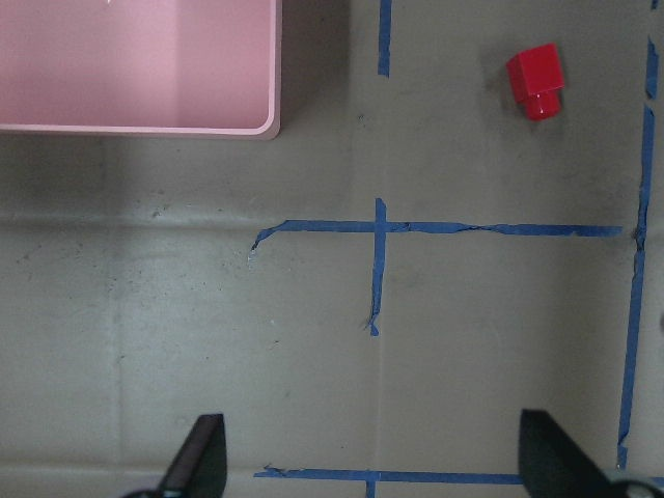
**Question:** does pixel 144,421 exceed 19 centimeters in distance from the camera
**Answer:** yes

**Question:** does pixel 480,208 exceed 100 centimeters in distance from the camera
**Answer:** no

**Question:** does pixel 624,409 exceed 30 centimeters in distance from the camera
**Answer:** yes

